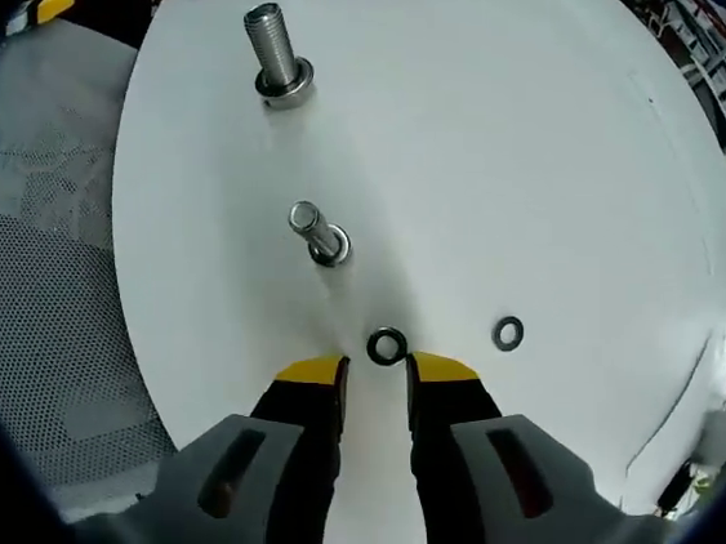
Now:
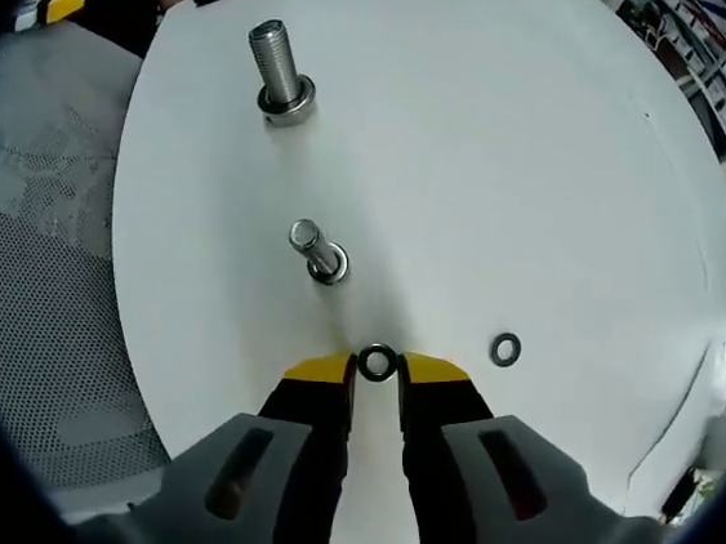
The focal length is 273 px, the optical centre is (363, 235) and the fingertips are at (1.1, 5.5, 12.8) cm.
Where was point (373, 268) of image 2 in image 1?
[376, 250]
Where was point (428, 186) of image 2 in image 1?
[428, 169]
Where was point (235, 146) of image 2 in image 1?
[232, 130]
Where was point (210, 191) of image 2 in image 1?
[208, 176]
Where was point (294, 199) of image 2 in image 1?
[294, 182]
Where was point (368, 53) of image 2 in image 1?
[364, 36]
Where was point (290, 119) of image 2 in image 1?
[289, 102]
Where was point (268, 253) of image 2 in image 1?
[269, 237]
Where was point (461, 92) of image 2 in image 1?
[458, 76]
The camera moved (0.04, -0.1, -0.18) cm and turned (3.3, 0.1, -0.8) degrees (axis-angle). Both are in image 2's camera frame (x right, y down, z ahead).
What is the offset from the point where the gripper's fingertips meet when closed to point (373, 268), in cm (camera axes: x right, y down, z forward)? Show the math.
In image 1: (376, 250)
Lens distortion: small
Corrected for the turn = (376, 250) rotated by (-3.3, -0.1, 0.8) degrees = (375, 266)
Parallax in x = 375 - 373 = 2 px, too small to triangulate
Depth by eye: about 13.7 cm
Right of the camera = (x - centre x) * depth / focal length = (373 - 363) * 13.7 / 273 = 0.5 cm
Down from the camera = (y - centre y) * depth / focal length = (268 - 235) * 13.7 / 273 = 1.7 cm
Offset = (right, down, depth) - fingertips = (0.5, 1.7, 13.7) - (1.1, 5.5, 12.8) = (-0.6, -3.8, 0.9) cm
Between the fingers? no
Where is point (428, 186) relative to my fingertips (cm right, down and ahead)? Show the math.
In image 1: (428, 169)
Lens distortion: small
Corrected for the turn = (428, 169) rotated by (-3.3, -0.1, 0.8) degrees = (428, 186)
Parallax in x = 428 - 428 = 0 px, too small to triangulate
Depth by eye: about 15.0 cm
Right of the camera: about 3.7 cm
Down from the camera: about -2.8 cm
Offset = (right, down, depth) - fingertips = (3.7, -2.8, 15.0) - (1.1, 5.5, 12.8) = (2.6, -8.3, 2.2) cm
Between the fingers? no
